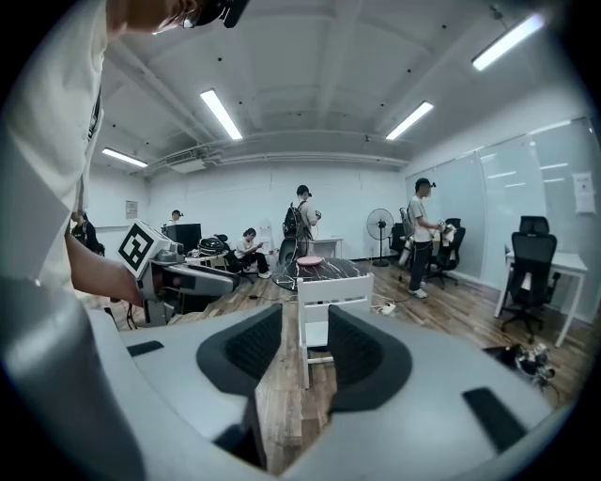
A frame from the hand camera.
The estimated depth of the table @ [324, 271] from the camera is 111 cm.
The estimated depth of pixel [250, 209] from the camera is 342 cm.
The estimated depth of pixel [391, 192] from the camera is 346 cm.
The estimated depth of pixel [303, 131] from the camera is 239 cm.
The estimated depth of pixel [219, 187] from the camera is 334 cm.
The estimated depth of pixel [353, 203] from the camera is 350 cm.
